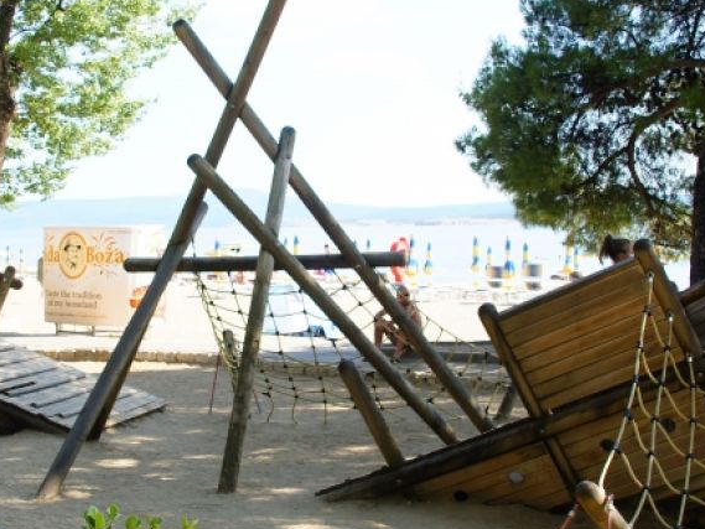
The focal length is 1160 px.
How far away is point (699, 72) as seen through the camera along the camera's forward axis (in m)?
13.8

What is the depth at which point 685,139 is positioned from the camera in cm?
1457

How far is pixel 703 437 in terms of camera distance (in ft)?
22.6

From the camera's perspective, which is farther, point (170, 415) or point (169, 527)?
point (170, 415)

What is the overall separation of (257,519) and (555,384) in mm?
2150

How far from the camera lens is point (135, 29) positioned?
71.8ft

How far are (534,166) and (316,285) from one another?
5.75 metres

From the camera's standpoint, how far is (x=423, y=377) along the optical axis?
45.5 feet

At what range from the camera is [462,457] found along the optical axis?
762 centimetres

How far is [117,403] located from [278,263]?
378 cm

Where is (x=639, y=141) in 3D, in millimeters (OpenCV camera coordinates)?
(3581, -1535, 14676)

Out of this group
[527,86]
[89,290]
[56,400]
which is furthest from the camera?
[89,290]

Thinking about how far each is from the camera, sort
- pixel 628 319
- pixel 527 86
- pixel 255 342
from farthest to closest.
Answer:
pixel 527 86 > pixel 255 342 > pixel 628 319

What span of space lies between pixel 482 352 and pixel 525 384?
20.9 ft

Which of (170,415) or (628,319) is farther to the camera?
(170,415)

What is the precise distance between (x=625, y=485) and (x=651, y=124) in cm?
812

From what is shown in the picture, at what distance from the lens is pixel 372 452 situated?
34.0 feet

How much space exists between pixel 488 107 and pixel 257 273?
6063 millimetres

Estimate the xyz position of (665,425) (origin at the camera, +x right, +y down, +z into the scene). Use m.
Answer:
(1.84, 0.95, 6.94)

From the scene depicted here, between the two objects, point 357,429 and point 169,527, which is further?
point 357,429

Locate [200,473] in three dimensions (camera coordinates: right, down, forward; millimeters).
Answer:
(-1213, 1662, 9127)

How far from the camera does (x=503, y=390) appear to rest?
1227 centimetres

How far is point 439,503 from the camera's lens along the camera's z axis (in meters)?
7.96
